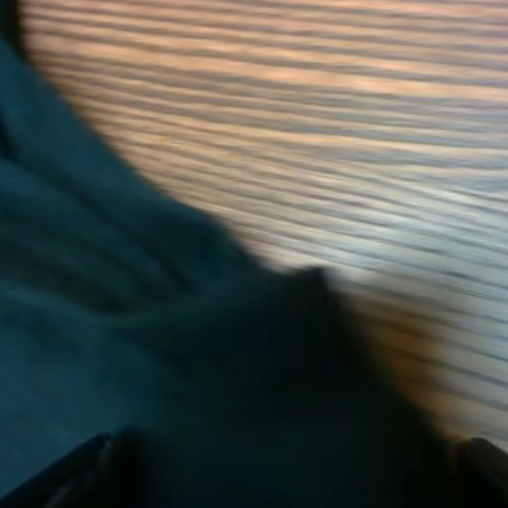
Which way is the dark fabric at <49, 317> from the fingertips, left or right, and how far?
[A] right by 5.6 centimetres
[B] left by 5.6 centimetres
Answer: B
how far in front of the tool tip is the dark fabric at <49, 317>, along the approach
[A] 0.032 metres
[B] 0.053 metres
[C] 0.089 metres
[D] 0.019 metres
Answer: A
